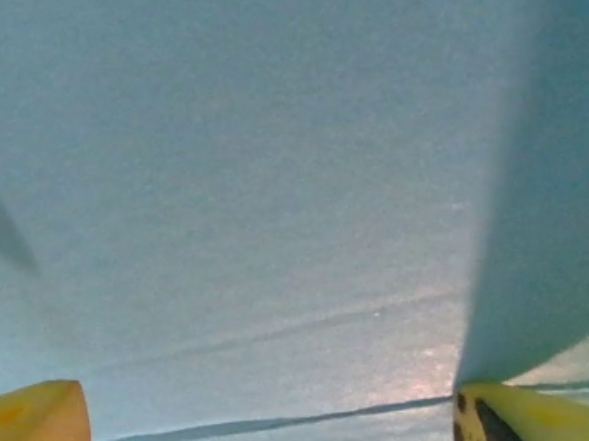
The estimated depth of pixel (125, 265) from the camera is 8 cm.
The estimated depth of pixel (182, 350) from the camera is 9 cm.
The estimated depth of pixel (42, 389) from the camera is 9 cm.
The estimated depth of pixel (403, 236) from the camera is 7 cm.
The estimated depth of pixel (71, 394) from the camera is 9 cm.
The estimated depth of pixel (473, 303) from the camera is 8 cm.
